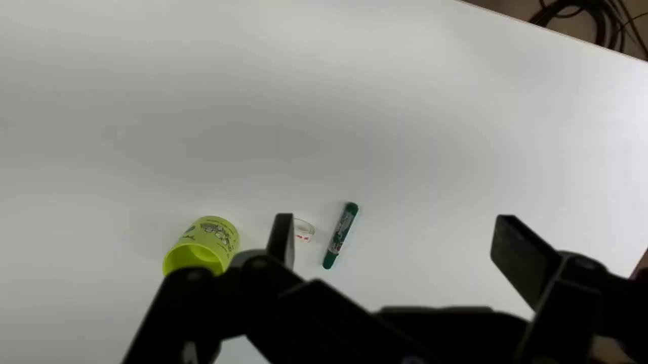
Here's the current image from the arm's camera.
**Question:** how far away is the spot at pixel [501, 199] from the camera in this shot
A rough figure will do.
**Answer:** That's 58 centimeters.

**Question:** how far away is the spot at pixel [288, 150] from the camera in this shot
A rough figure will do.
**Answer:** That's 55 centimeters.

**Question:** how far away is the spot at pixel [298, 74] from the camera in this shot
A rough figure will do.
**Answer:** That's 51 centimeters.

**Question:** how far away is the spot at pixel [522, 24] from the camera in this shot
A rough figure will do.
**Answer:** That's 49 centimeters.

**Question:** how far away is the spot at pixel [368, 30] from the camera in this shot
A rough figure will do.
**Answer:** That's 50 centimeters.

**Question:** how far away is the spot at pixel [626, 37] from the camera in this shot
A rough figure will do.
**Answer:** That's 125 centimeters.

